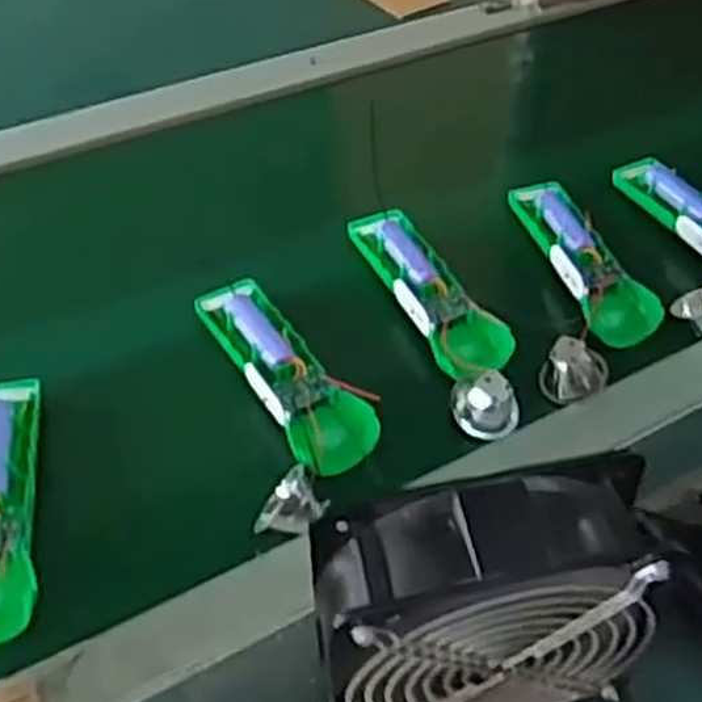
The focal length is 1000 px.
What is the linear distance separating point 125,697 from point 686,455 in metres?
0.448

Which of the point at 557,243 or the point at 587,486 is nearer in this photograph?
the point at 587,486

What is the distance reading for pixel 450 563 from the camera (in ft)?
1.263

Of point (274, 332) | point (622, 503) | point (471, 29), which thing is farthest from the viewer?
point (471, 29)

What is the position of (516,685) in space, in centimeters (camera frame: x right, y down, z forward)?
(7.4, 14.8, 44.3)

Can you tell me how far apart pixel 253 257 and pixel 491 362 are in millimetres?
275

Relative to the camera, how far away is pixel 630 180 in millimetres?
705

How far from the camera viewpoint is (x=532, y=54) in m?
0.897

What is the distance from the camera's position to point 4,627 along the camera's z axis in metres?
0.518

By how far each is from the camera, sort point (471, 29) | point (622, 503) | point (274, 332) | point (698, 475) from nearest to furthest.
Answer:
point (622, 503), point (698, 475), point (274, 332), point (471, 29)

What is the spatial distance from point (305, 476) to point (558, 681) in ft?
0.589

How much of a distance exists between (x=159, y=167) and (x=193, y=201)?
3.7 cm

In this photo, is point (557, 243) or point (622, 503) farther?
point (557, 243)

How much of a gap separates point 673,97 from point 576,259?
0.315 meters

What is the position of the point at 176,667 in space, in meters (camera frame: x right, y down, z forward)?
(-0.083, 0.154, 0.513)

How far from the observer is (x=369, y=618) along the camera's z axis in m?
0.380

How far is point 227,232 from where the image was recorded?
2.719ft

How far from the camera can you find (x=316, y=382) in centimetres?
59.7

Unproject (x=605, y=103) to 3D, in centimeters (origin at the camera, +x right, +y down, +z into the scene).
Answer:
(23.4, -22.9, 88.6)

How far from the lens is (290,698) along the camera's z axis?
50.0 centimetres

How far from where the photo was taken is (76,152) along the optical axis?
0.801 meters

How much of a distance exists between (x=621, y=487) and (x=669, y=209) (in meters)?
0.315

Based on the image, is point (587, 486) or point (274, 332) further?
point (274, 332)
